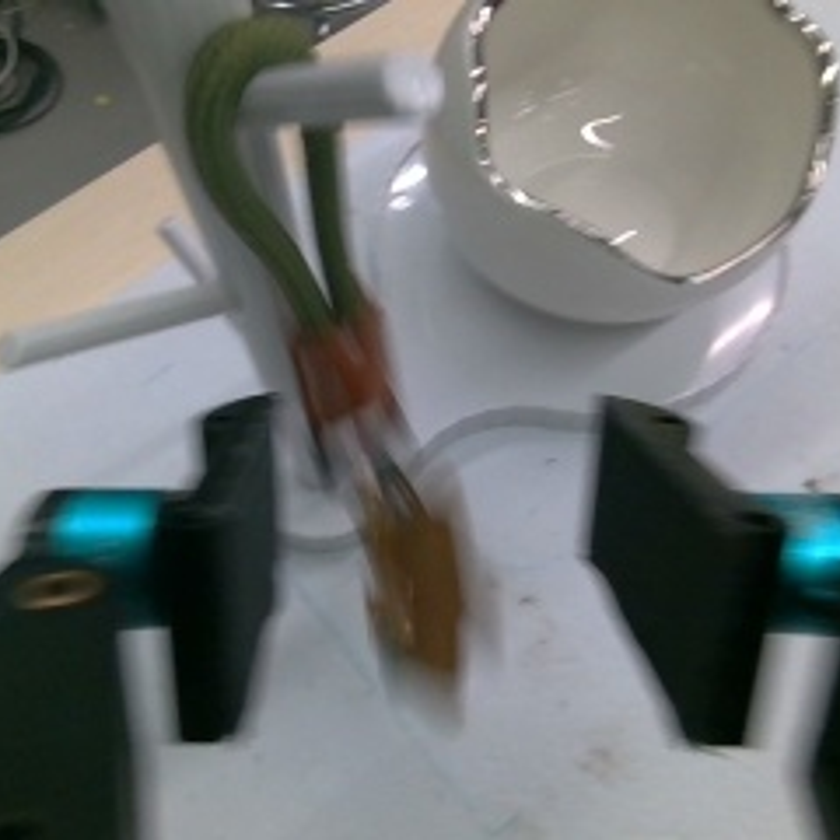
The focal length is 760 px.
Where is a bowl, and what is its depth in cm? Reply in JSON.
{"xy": [628, 131], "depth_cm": 30.0}
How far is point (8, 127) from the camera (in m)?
1.257
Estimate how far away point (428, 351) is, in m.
0.297
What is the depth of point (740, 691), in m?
0.077
